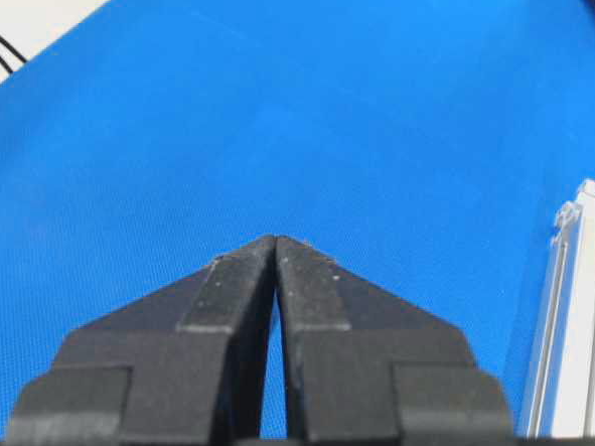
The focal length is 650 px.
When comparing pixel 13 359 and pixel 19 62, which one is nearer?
pixel 13 359

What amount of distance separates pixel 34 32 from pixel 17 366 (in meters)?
0.201

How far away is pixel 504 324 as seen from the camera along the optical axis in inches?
11.35

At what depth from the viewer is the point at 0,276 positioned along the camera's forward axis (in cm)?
24.7

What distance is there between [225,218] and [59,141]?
8.4 centimetres

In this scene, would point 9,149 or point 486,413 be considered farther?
point 9,149

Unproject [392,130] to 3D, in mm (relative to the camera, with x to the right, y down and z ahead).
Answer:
(51, -50, 352)

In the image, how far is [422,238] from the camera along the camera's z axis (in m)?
0.310

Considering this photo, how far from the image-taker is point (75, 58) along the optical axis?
329 mm

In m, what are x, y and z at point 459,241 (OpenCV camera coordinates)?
(0.077, 0.009, 0.314)

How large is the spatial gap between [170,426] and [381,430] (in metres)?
0.021

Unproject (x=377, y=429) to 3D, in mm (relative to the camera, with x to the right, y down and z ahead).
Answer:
(8, 20, 64)

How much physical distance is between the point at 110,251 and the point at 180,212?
36 mm

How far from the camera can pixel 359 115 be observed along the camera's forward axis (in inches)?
13.91

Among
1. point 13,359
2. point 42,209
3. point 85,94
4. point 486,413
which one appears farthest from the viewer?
point 85,94

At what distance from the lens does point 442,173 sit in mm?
341

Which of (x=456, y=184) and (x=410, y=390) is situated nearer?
(x=410, y=390)

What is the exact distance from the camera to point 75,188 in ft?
0.921

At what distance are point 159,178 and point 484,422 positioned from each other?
0.812ft

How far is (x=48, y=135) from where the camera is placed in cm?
29.6

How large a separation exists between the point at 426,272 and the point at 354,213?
0.043m

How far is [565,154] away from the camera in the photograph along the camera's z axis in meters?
0.361

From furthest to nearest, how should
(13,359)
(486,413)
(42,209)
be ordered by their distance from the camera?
(42,209), (13,359), (486,413)
